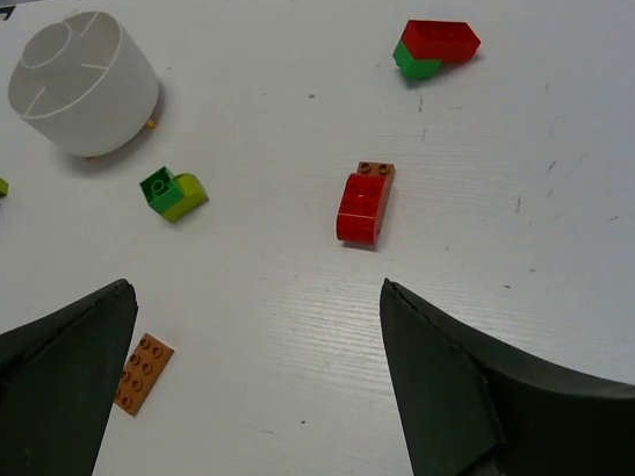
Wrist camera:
### If the arm carries something sideways from the green brick at (161, 193) to the red lego at (447, 42), which direction does it move across the picture, left or right?
right

### After a horizontal flip of the picture, which one should I tell a viewer is the leftmost, the green brick at (161, 193) or the green lego at (417, 69)?
the green lego

### A stop to keep the green lego at (417, 69) from being dragged toward the gripper should go on which side of the green lego at (417, 69), left or right, in the camera's view?
left

### Dragging the red lego at (447, 42) to the left in the image: away from the centre or toward the centre?
toward the centre

